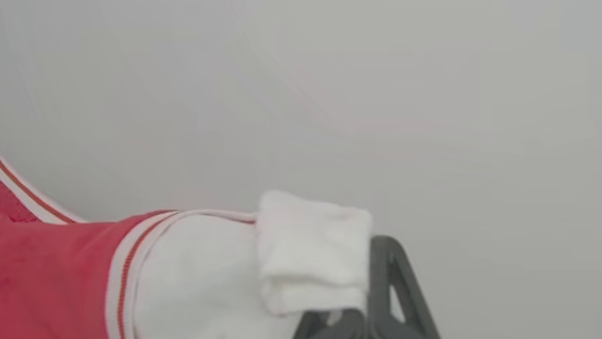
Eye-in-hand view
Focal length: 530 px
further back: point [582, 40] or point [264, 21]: point [264, 21]
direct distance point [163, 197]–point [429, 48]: 14.9 in
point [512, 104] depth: 19.3 in
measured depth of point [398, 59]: 20.0 in
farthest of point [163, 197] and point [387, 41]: point [163, 197]
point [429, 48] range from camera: 19.5 in
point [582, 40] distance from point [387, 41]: 6.9 in
